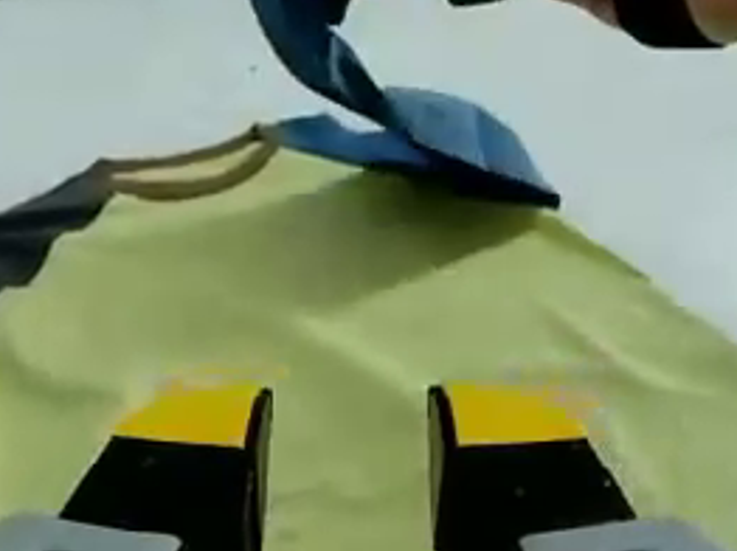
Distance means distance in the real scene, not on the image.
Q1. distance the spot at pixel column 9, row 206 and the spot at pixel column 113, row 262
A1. ~116 millimeters

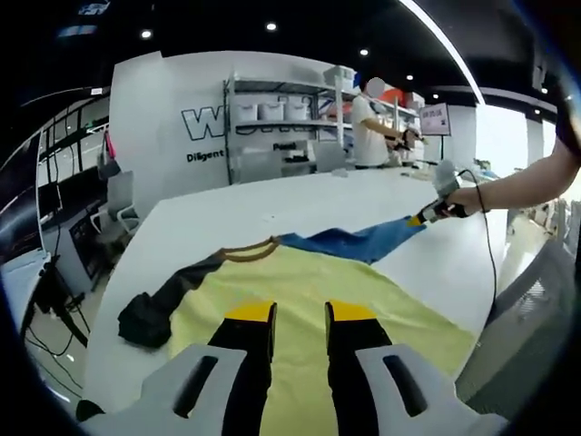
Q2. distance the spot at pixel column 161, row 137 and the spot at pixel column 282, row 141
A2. ~1831 millimeters

